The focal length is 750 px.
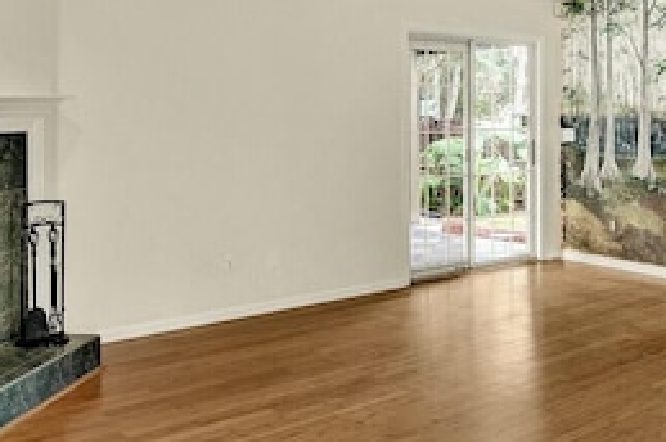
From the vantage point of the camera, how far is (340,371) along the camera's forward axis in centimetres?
446

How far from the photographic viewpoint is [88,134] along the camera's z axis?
5048 millimetres

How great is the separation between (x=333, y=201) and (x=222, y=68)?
1300mm

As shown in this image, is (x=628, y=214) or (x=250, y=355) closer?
(x=250, y=355)

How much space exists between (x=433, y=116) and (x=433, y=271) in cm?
133

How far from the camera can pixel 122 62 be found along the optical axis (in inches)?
200

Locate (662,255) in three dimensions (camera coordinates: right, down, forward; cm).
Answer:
(290, 34, 628)

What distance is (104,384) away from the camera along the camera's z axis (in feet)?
15.0

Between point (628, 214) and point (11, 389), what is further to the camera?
point (628, 214)

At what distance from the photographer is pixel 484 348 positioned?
4671mm

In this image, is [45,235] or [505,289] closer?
[45,235]

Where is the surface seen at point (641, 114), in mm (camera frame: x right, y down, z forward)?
(2749, -934, 6258)

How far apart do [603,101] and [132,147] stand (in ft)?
13.2

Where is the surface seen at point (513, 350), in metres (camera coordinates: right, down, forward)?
(1.11, 0.78, 4.58)

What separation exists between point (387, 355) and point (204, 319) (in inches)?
57.7

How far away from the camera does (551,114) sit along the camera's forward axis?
695cm

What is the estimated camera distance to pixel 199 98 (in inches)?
209

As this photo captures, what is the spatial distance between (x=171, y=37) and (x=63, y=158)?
3.21 feet

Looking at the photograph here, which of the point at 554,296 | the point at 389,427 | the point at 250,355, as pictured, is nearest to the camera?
the point at 389,427

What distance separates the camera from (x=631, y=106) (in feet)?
20.8

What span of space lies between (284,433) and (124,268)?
1.99 metres

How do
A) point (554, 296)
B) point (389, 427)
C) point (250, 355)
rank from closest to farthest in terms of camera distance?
point (389, 427) < point (250, 355) < point (554, 296)

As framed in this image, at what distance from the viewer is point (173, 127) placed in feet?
17.3
